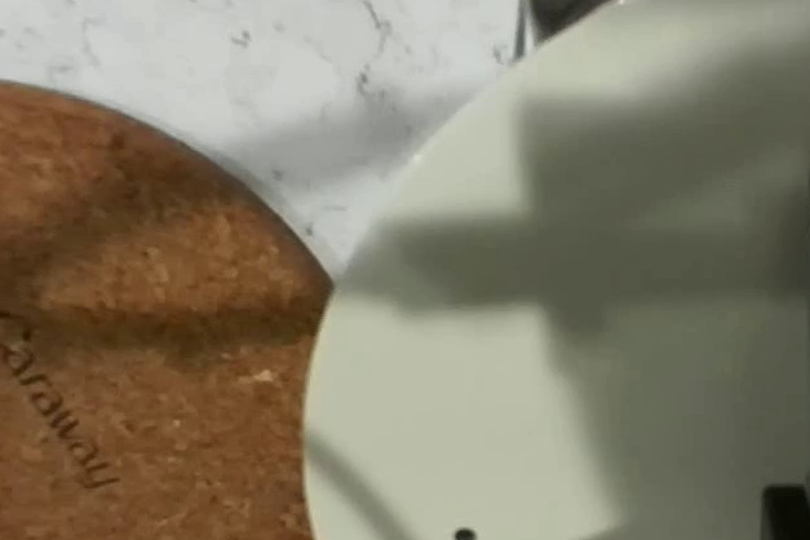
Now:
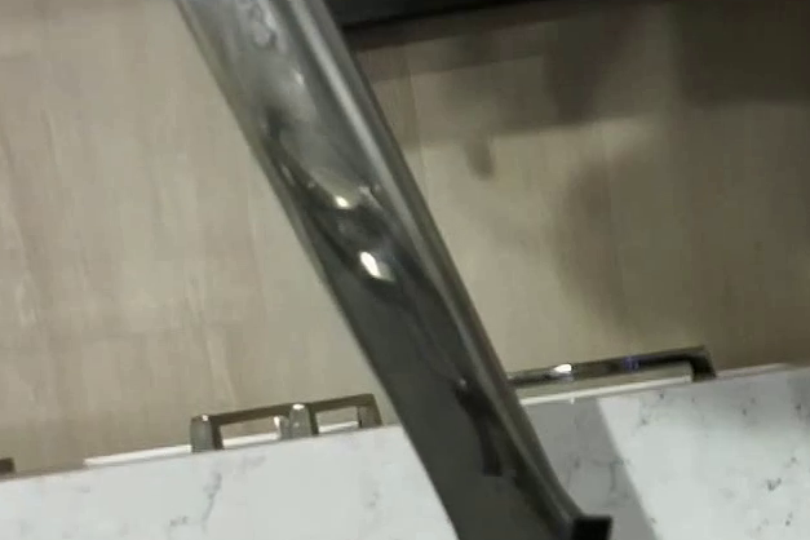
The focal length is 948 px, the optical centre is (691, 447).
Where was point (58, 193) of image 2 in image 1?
out of view
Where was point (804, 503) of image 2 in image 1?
out of view
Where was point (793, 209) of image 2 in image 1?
out of view
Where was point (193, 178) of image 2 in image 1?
out of view
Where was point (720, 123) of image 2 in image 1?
out of view
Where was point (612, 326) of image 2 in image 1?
out of view
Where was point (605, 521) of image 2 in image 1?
on the gripper
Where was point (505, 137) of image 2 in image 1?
out of view
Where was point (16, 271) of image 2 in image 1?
out of view
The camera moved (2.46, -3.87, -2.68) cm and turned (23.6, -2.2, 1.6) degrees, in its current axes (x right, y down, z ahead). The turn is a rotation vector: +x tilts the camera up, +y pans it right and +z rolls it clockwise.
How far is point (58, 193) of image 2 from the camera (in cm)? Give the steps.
Same point in image 1: out of view, so can't triangulate
Estimated depth ≈ 123.0 cm
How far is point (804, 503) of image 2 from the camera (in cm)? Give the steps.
Same point in image 1: out of view, so can't triangulate
Estimated depth ≈ 29.8 cm
